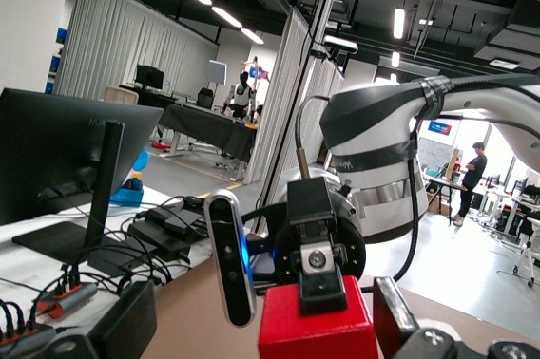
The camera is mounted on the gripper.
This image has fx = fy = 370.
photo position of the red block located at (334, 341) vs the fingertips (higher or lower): Lower
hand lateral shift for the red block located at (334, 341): Right by 0.031m
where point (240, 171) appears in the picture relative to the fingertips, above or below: Above
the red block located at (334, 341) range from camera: 0.169m
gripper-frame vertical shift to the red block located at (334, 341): Down by 0.028m
